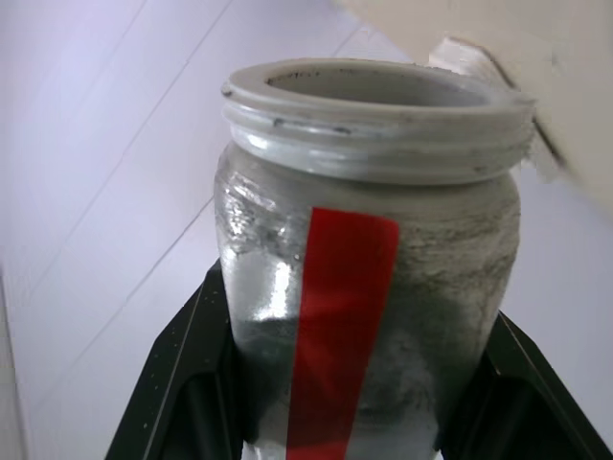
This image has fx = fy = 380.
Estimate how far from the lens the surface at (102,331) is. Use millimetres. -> Somewhere near 883 millimetres.
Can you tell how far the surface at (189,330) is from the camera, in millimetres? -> Around 64 millimetres.
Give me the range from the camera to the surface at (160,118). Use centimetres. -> It's 82.1 centimetres away.
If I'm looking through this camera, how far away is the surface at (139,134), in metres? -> Depth: 0.839 metres.
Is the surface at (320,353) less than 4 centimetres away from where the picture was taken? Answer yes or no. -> No
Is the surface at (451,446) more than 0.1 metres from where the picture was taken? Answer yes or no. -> No
